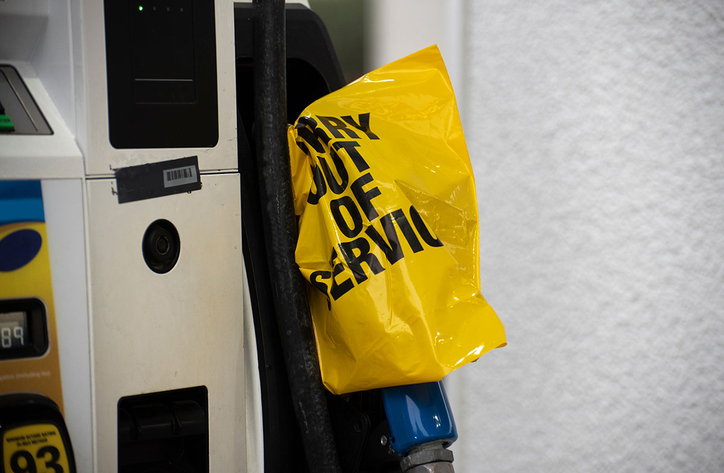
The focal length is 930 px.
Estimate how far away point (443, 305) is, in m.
0.867
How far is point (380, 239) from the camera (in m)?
0.866
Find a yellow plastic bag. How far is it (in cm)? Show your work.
Location: (390, 228)
Endpoints: (377, 69), (401, 382)
Span in the image = sqrt((401 - 377)**2 + (382 - 69)**2) = 314 px
True span ~ 30.1 cm
Depth = focal length * true span / span in the image = 930 * 30.1 / 314 = 89.1 cm
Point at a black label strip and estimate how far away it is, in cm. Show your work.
Location: (158, 179)
Endpoints: (118, 187), (198, 172)
Span in the image = sqrt((198 - 118)**2 + (187 - 172)**2) = 81 px
True span ~ 7.7 cm
Depth = focal length * true span / span in the image = 930 * 7.7 / 81 = 88.4 cm
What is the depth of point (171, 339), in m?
0.897
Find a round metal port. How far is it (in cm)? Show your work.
Location: (161, 246)
Endpoints: (160, 273), (161, 219)
Span in the image = sqrt((161 - 160)**2 + (273 - 219)**2) = 54 px
True span ~ 5.1 cm
Depth = focal length * true span / span in the image = 930 * 5.1 / 54 = 87.8 cm
